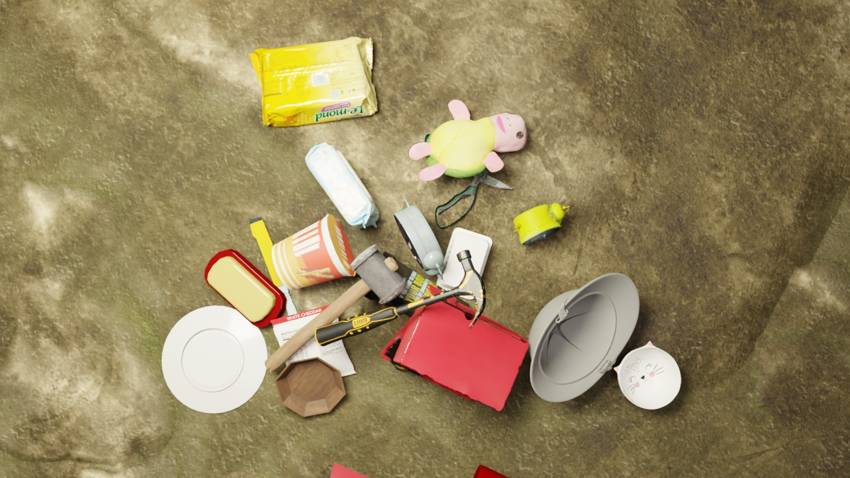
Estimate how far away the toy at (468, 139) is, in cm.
117.0
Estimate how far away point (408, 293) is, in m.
1.11
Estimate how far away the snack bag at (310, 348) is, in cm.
117.3
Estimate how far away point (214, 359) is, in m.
1.18
